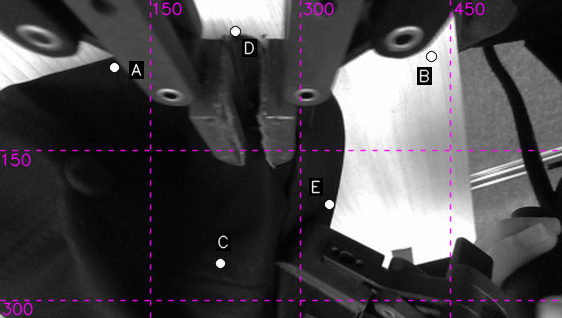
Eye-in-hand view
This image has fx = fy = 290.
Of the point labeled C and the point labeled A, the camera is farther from the point labeled A.
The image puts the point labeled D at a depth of 6.2 inches.
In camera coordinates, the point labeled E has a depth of 4.6 inches.
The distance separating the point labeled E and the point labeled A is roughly 4.9 inches.
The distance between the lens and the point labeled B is 6.6 inches.
